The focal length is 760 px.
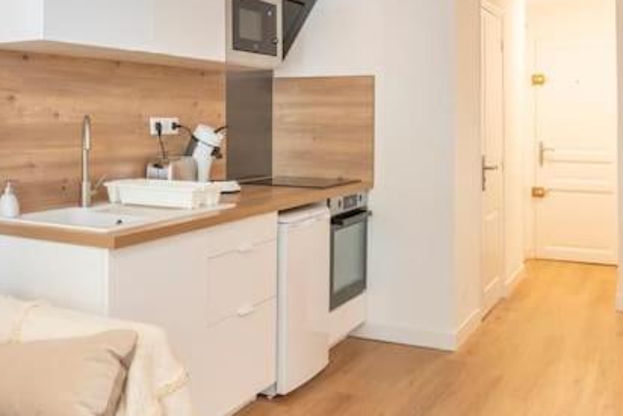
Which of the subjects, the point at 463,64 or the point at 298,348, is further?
the point at 463,64

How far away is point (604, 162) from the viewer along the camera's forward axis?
7114 millimetres

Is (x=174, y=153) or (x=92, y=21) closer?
(x=92, y=21)

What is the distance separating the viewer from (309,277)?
12.4 feet

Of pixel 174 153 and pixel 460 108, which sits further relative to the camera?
pixel 460 108

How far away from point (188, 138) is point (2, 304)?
67.5 inches

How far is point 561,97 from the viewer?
23.5 ft

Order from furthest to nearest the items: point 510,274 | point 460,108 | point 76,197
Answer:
point 510,274 → point 460,108 → point 76,197

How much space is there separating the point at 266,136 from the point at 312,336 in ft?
4.66

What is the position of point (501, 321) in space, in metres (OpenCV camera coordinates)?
(1.17, 0.69, 5.23)

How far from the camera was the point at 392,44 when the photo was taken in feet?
14.6

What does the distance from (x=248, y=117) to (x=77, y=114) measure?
157cm

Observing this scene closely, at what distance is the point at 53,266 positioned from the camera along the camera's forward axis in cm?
251

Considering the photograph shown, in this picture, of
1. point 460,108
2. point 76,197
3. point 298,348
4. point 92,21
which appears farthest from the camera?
point 460,108

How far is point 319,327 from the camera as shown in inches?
155

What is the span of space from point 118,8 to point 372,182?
2.20 metres

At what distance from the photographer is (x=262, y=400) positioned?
360 centimetres

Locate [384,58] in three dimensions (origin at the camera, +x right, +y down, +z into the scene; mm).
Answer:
(408, -876, 4476)

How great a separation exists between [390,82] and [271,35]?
2.88 feet

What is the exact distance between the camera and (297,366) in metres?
3.69

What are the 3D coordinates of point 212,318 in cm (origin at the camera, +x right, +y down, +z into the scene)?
(-40, 42, 302)

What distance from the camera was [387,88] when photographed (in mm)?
4494

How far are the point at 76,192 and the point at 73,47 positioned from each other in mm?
693
